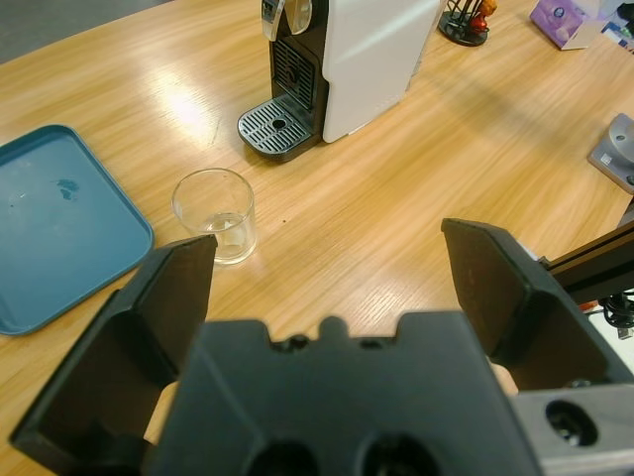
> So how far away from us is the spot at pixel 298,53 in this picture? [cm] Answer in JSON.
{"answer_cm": 32.0}
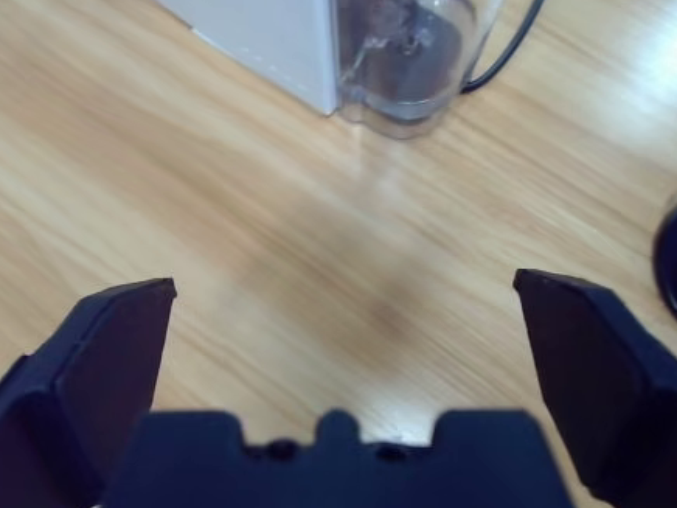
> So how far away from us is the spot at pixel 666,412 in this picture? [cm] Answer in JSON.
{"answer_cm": 7.2}
